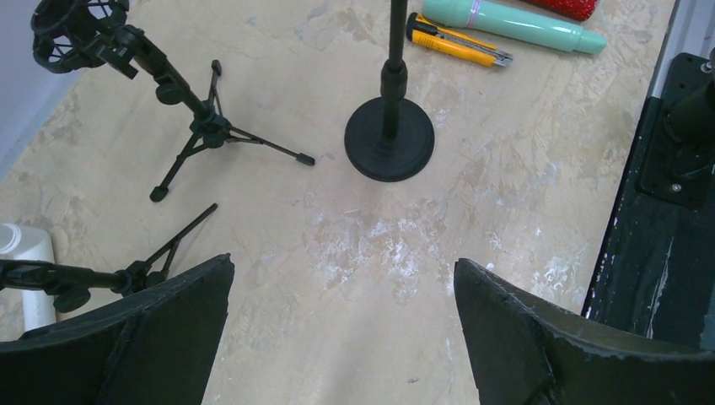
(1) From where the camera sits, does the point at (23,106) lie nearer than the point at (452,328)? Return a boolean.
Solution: False
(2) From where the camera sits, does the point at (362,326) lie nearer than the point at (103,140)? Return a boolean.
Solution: True
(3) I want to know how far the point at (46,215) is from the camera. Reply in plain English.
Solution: The point at (46,215) sits about 44.2 centimeters away.
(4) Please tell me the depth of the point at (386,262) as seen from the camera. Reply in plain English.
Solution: 41.4 centimeters, roughly.
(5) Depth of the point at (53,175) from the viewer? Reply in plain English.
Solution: I'd estimate 45.5 centimeters.
